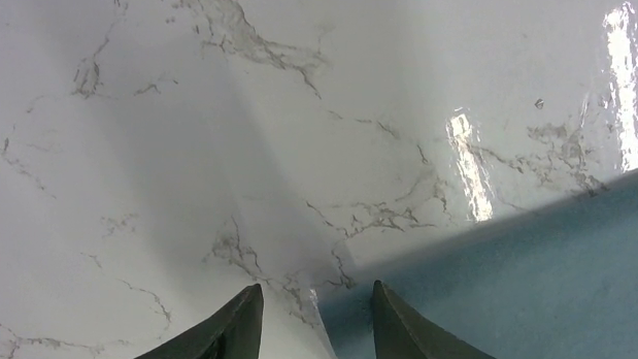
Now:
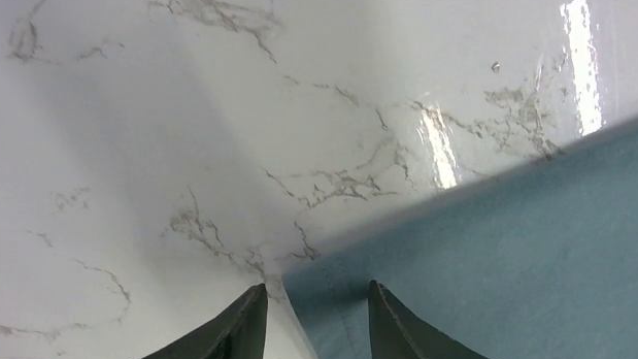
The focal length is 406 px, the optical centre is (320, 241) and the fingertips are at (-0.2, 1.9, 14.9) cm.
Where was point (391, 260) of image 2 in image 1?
[427, 292]
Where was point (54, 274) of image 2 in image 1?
[101, 293]
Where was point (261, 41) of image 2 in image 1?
[307, 78]
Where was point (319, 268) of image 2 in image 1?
[355, 298]
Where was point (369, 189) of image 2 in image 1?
[407, 221]
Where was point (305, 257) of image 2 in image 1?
[341, 285]
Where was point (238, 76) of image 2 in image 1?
[284, 111]
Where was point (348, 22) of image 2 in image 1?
[393, 60]
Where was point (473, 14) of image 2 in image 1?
[518, 53]
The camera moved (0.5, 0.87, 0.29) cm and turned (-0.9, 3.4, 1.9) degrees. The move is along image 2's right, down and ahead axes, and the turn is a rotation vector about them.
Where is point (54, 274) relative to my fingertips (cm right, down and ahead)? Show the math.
Same point in image 1: (101, 293)
Lens distortion: small
With the camera's turn undone = (101, 293) rotated by (0.9, -3.4, -1.9) degrees = (71, 296)
Disparity in y = 296 - 274 = 22 px
Pixels from centre = 296 - 241 = 55 px
Depth = (focal length × move down - pixels from centre × move ahead) / disparity = (406 × 0.87 - 55 × 0.29) / 22 = (353.22 - 15.95) / 22 = 337.27 / 22 = 15.3 cm
Right of the camera ≈ -10.2 cm
Down from the camera ≈ 1.3 cm
From the fingertips = (right, down, depth) - fingertips = (-10.2, 1.3, 15.3) - (-0.2, 1.9, 14.9) = (-10.0, -0.6, 0.4) cm
Would closing now pinch that exact spot? no
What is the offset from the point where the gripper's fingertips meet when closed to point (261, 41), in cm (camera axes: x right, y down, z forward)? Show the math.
Same point in image 1: (307, 78)
Lens distortion: small
With the camera's turn undone = (307, 78) rotated by (0.9, -3.4, -1.9) degrees = (277, 71)
Disparity in y = 71 - 41 = 30 px
Pixels from centre = 71 - 241 = -170 px
Depth = (focal length × move down - pixels from centre × move ahead) / disparity = (406 × 0.87 - (-170) × 0.29) / 30 = (353.22 - (-49.3)) / 30 = 402.52 / 30 = 13.4 cm
Right of the camera = (x - centre x) × depth / focal length = (261 - 320) × 13.4 / 406 = -1.9 cm
Down from the camera = (y - centre y) × depth / focal length = (41 - 241) × 13.4 / 406 = -6.6 cm
From the fingertips = (right, down, depth) - fingertips = (-1.9, -6.6, 13.4) - (-0.2, 1.9, 14.9) = (-1.7, -8.5, -1.5) cm
Would closing now pinch that exact spot? no
